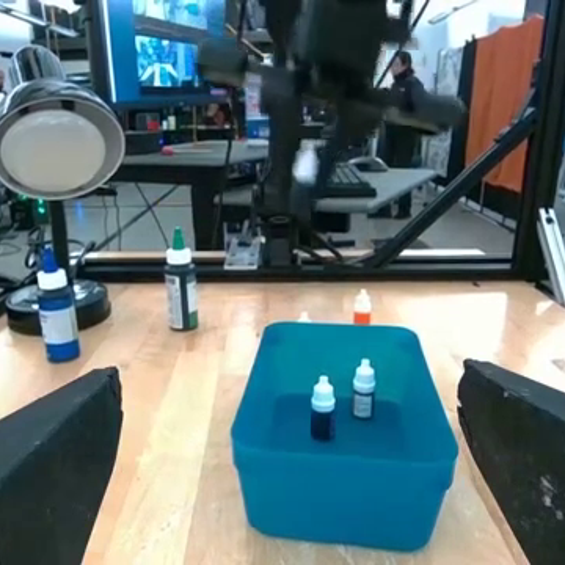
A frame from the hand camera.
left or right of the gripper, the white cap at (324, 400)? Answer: right
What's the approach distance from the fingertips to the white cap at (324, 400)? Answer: approx. 0.238 meters
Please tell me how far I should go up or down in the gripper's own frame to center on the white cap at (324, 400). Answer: 0.158 meters down
